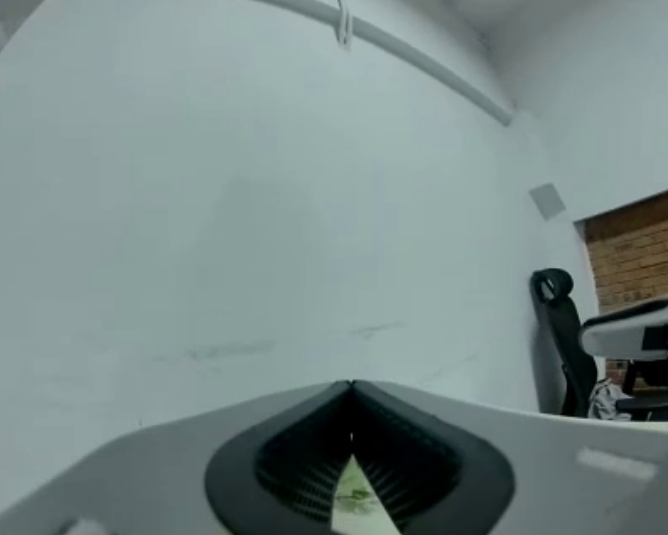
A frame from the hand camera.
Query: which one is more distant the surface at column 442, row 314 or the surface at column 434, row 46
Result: The surface at column 434, row 46.
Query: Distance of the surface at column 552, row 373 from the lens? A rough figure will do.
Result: About 0.98 m.
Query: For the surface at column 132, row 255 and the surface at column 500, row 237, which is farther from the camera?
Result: The surface at column 500, row 237.
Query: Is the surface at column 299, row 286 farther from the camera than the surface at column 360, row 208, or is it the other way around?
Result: The surface at column 360, row 208.
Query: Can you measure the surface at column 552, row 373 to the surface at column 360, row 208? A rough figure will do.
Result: About 1.30 m.
